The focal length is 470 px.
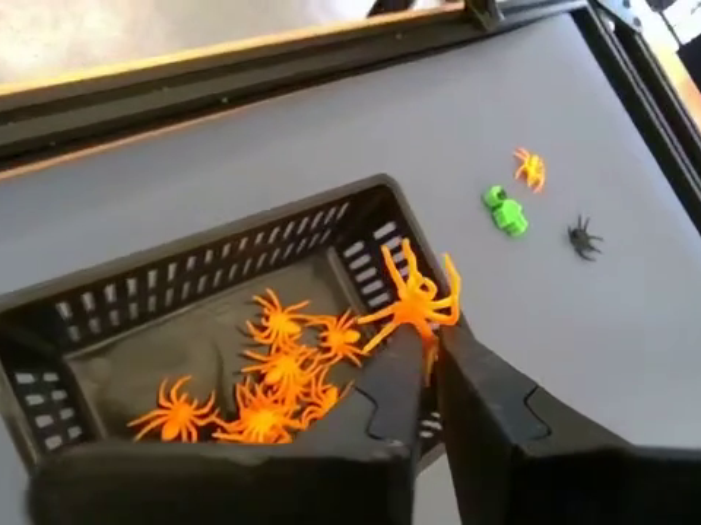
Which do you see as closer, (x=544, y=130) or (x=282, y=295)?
(x=282, y=295)

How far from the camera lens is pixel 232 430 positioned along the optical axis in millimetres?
193

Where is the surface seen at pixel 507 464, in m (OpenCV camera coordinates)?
(0.019, 0.025, 0.057)

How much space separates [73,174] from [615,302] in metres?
0.347

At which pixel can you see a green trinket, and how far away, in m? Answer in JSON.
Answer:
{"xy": [506, 212], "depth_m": 0.303}

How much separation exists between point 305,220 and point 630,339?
0.271m

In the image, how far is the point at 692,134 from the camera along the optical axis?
1.461 ft

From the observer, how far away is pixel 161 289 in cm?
17.8

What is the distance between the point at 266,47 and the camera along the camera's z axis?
247 mm

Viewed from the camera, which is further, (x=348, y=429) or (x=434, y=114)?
(x=434, y=114)

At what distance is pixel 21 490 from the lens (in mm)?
168

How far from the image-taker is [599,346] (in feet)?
1.044

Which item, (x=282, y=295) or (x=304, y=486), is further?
(x=282, y=295)

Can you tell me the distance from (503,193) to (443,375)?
24.3 cm

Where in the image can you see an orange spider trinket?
(414, 296)

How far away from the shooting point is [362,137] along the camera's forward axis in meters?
0.279

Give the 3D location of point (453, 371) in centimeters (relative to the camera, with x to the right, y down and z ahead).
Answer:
(1.8, 1.9, 8.1)

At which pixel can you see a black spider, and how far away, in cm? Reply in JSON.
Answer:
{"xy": [583, 238], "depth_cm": 34.1}

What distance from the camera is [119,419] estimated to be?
7.18 inches

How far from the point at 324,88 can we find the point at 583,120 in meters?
0.236
